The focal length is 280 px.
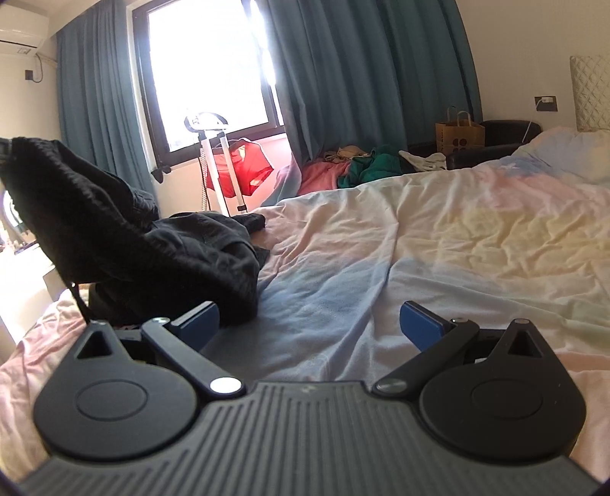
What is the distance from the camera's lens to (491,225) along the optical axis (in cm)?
45.0

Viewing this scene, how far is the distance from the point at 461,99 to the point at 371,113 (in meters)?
0.662

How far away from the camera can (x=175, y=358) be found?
0.214ft

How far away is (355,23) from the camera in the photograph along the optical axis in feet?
4.497

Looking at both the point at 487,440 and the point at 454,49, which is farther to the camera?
the point at 454,49

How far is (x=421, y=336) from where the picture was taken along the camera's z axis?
0.338 ft

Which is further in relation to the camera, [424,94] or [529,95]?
[424,94]

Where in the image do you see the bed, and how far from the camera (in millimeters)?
[457,236], 450 millimeters

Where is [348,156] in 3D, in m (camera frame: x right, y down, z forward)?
(0.209, -0.457, 1.547)

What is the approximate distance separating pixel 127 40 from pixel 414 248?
2.272m

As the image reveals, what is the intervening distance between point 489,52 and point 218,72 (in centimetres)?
179.4

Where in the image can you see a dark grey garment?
(213, 236)

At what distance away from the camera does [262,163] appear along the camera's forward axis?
139.8cm

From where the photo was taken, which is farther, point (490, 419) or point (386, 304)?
point (386, 304)

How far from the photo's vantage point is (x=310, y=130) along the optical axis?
1500mm

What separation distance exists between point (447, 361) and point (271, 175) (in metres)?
1.458

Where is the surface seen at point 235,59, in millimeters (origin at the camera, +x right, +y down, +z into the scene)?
(-509, -1204, 1599)

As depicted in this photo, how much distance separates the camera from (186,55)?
1.560 m

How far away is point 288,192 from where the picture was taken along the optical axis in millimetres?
1422
